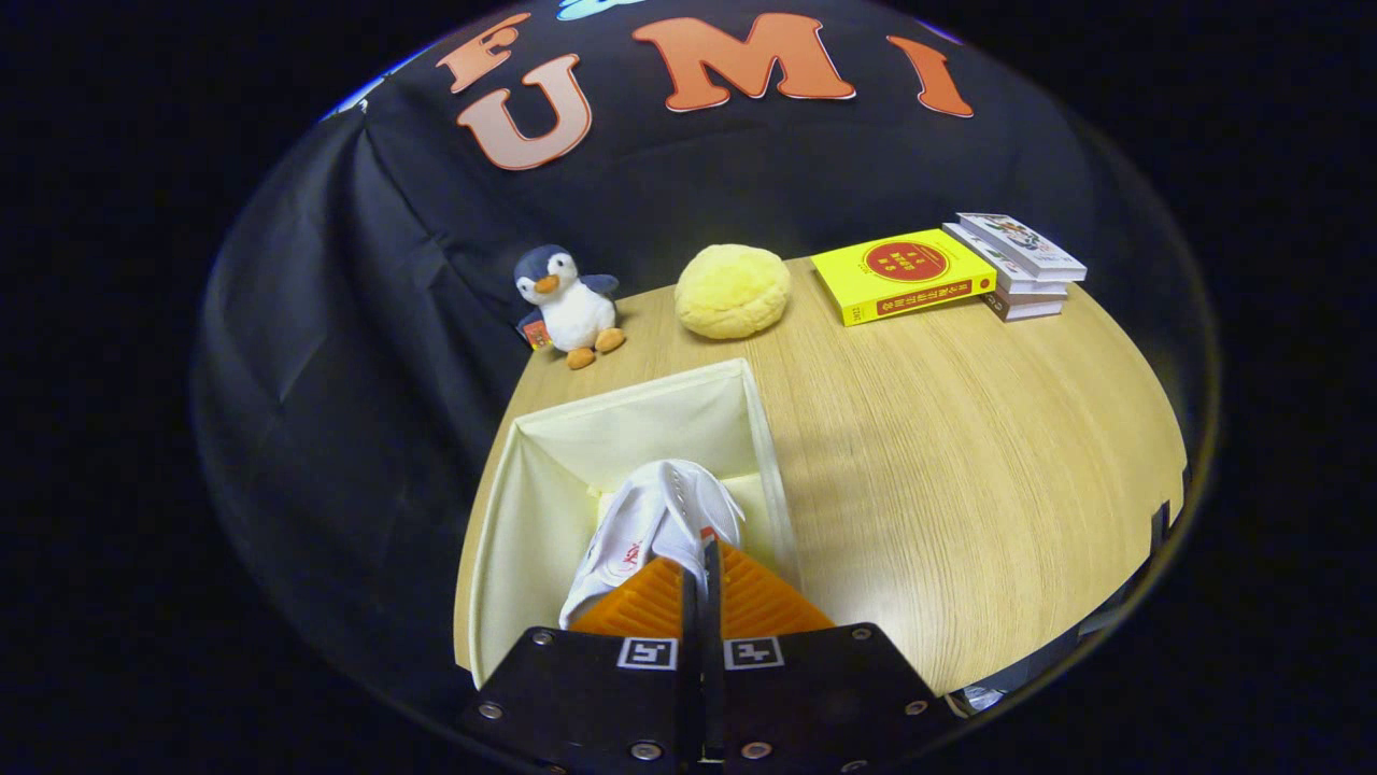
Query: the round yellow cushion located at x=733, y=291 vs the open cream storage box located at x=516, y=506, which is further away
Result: That's the round yellow cushion.
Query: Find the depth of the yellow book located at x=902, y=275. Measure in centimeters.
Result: 41.4 centimeters from the camera.
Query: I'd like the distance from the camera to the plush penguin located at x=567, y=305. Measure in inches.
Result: It's 19.9 inches away.
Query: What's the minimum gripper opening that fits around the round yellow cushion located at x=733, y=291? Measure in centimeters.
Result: 15.2 centimeters or so.
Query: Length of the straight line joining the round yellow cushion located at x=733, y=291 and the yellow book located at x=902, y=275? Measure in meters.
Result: Estimated: 0.251 meters.
